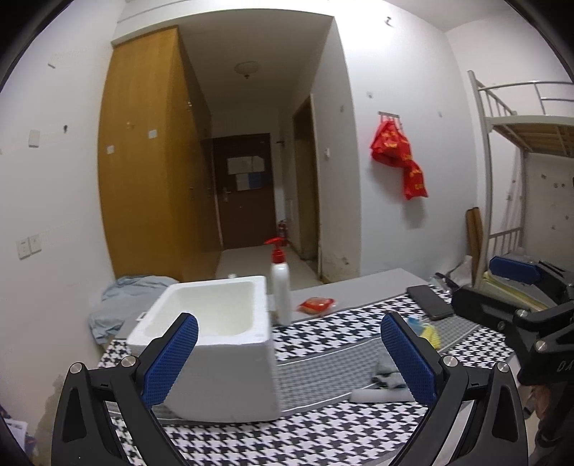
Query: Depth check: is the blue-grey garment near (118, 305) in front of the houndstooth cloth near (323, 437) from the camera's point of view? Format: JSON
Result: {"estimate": false}
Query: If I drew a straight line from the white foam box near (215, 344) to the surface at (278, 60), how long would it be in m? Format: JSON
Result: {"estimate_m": 2.78}
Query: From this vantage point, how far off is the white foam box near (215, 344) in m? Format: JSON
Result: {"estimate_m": 0.20}
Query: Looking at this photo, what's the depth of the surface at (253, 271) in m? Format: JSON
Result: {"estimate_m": 2.90}
